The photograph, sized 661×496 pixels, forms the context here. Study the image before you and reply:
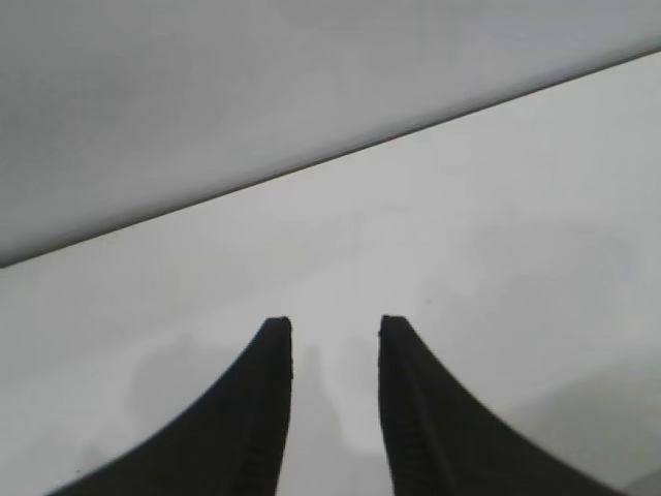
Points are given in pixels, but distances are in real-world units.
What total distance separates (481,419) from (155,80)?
0.753ft

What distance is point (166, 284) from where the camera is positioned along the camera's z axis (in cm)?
29.6

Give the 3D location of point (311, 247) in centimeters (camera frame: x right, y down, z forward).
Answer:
(-1.5, 0.8, 31.0)

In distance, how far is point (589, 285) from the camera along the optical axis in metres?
0.306

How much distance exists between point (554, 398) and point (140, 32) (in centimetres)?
26.4

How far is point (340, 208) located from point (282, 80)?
0.082 m

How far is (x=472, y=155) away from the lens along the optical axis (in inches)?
13.57

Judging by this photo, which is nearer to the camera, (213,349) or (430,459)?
(430,459)

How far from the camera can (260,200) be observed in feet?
1.061

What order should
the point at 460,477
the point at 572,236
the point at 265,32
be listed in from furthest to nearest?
the point at 572,236, the point at 265,32, the point at 460,477

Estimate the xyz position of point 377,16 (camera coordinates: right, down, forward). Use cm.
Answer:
(2.1, -11.2, 27.4)

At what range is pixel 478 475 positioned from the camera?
0.065 metres

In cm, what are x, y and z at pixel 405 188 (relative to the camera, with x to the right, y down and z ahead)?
(4.2, -2.8, 33.1)

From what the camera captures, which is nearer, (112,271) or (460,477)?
(460,477)

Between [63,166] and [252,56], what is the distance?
0.116 m

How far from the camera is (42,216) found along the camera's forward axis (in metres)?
0.310

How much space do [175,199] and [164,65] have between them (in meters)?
0.114

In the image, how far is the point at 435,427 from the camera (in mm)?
78

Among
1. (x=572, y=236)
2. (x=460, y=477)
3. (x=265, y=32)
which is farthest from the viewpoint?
(x=572, y=236)

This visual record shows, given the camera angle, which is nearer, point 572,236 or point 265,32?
point 265,32

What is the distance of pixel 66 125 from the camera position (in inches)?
10.22

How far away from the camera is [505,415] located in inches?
10.77

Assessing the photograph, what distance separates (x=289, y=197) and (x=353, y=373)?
0.112m
